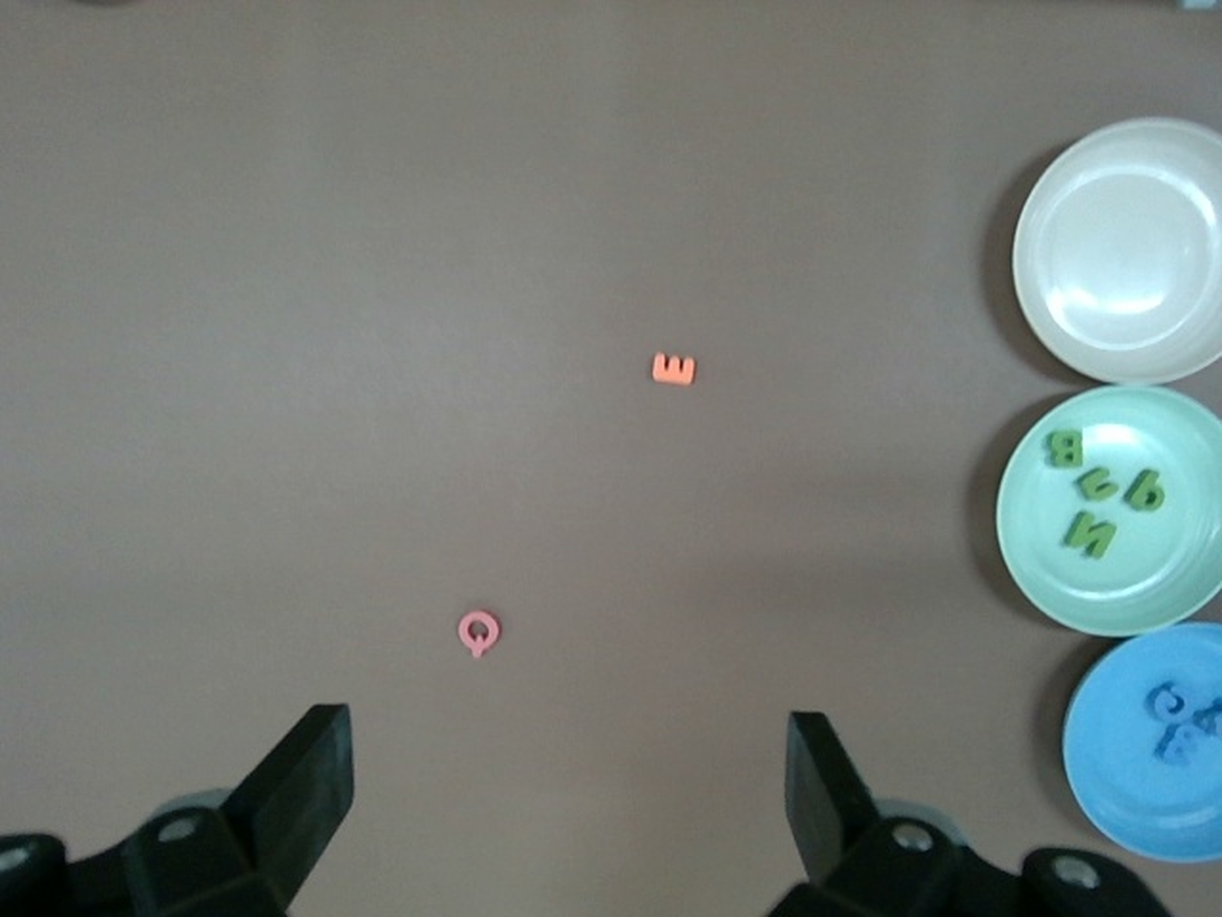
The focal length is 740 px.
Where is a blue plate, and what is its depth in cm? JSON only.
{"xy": [1142, 721], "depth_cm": 60.0}
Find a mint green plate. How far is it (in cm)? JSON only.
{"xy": [1127, 568], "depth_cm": 59.8}
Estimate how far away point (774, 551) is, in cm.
61.1
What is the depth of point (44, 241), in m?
0.607
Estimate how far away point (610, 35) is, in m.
0.583
